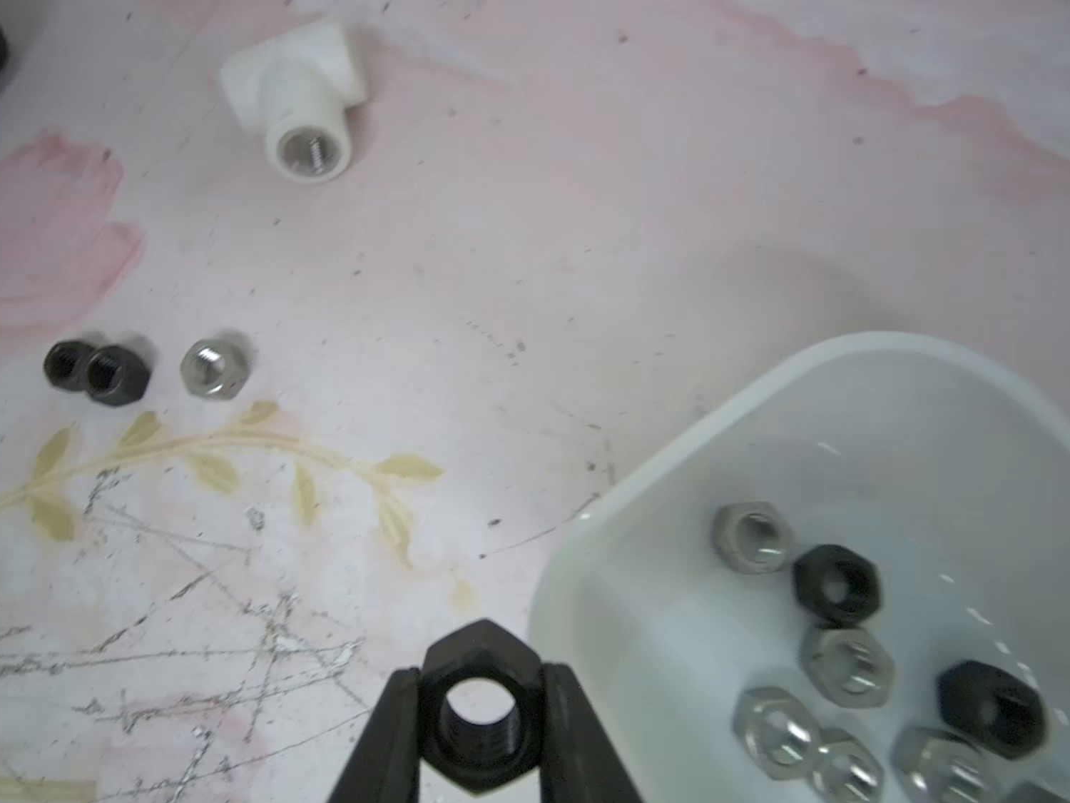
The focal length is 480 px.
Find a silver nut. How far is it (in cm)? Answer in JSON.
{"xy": [774, 721], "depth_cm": 17.4}
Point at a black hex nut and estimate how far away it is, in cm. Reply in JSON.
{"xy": [835, 575], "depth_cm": 18.1}
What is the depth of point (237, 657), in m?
0.200
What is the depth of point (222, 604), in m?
0.206
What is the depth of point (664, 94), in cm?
24.0
